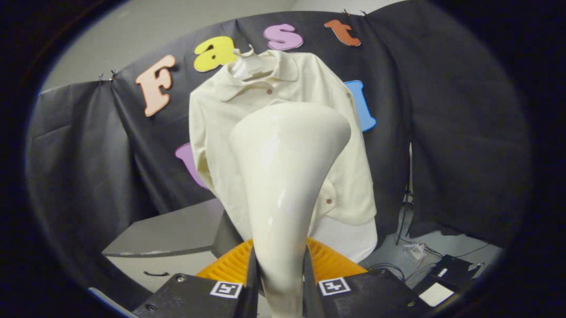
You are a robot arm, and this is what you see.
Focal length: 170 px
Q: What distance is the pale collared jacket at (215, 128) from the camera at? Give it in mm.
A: 342 mm.
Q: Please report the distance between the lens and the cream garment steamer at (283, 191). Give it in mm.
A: 101 mm.
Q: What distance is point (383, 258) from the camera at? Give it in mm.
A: 916 mm.
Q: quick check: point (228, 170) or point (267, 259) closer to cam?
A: Point (267, 259).
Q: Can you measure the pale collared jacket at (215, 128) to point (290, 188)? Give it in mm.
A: 297 mm.
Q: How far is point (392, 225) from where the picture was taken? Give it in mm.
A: 1027 mm.
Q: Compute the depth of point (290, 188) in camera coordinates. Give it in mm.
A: 101 mm.
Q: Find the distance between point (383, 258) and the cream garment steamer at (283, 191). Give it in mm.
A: 1378 mm.
